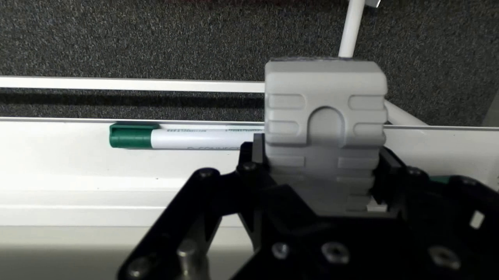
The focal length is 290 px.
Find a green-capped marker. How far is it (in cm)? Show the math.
Location: (129, 133)
Opposite edges: (109, 134), (151, 136)
Size in pixels = √((151 - 109)² + (136 - 134)²) = 42 px
Real size ≈ 3.4 cm
Depth = focal length · real size / size in pixels = 290 · 3.4 / 42 = 23.5 cm
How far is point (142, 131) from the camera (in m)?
0.239
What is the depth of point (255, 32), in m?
0.872
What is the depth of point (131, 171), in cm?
25.9
